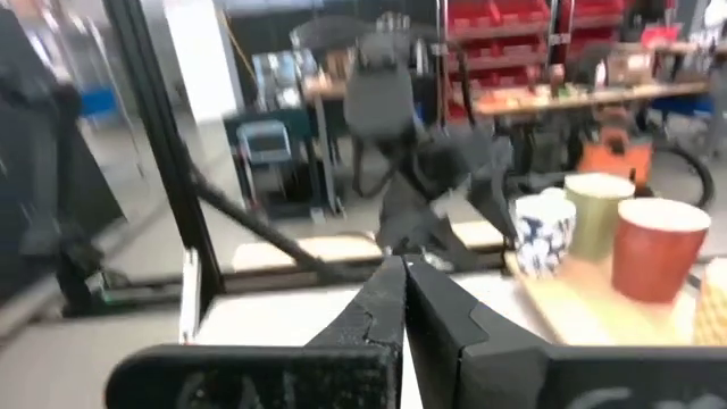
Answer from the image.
[request] distance from camera to the spot at pixel (x=224, y=238)? A rough figure will do. Say it as you would aloud.
[reply] Two hundred sixty centimetres.
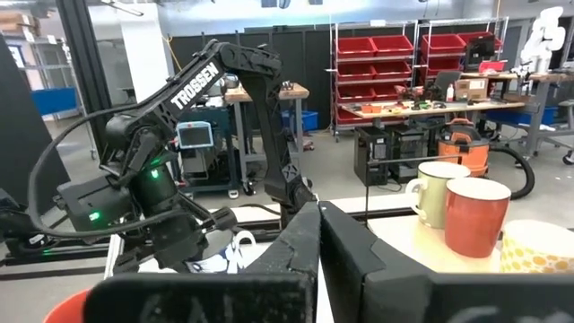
[request] distance from camera to the spot at pixel (x=325, y=189)? A rough figure will do. Say it as you would aloud.
[reply] Two hundred eighty-four centimetres.
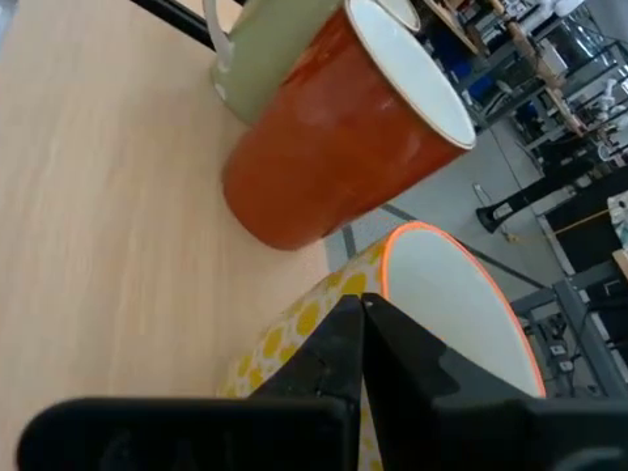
[request] distance from camera to the spot at pixel (x=437, y=38)? A rough figure will do. Say it as you would aloud.
[reply] Three hundred twenty-seven centimetres.
